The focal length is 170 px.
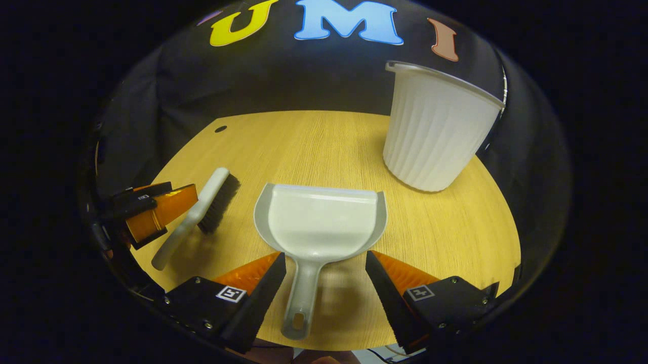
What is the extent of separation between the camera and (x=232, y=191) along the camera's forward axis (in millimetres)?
284

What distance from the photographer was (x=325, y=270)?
0.193 meters

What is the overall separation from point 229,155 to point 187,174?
0.457 ft

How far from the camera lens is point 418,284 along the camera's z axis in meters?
0.075

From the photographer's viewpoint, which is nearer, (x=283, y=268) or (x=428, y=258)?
(x=283, y=268)

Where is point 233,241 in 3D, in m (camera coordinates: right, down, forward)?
(-0.147, 0.101, 0.215)

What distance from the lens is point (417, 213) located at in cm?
26.0

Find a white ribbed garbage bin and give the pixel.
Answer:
(433,134)

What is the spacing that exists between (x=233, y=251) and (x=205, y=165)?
28.2 centimetres

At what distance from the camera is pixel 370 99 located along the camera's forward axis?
50.4cm

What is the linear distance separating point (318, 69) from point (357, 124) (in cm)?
26.5

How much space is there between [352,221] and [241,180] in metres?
0.240

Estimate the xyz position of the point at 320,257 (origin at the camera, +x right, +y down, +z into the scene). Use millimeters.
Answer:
(-7, 111, 204)

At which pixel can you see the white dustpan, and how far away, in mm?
(321, 222), 241 mm

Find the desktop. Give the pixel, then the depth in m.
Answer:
(314,146), 0.394 m

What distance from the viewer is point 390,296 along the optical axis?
3.10 inches

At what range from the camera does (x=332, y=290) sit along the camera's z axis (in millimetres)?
173

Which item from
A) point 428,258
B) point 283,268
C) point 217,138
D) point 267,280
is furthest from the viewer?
point 217,138

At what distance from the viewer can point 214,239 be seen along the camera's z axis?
0.694 feet

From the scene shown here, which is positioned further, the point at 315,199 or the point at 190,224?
the point at 315,199
